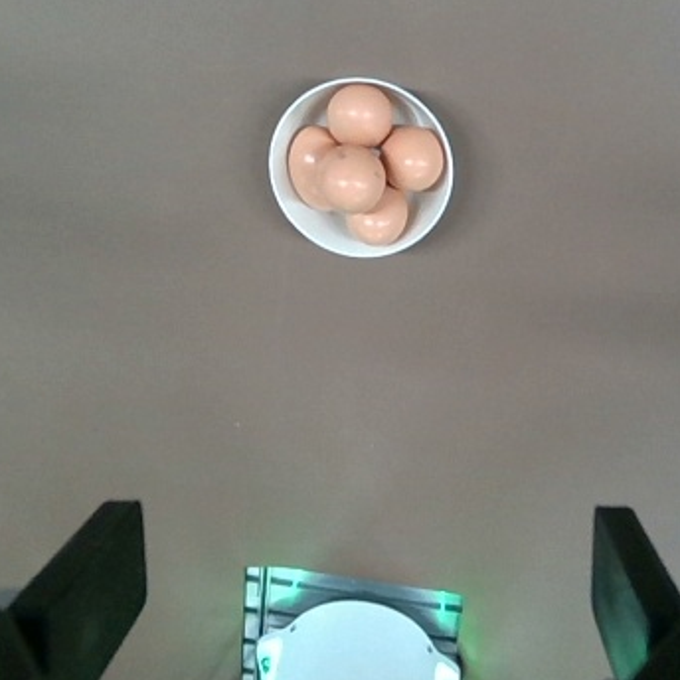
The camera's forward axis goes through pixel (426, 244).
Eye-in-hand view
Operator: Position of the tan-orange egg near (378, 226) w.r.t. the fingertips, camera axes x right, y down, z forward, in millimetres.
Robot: [-20, -71, 332]
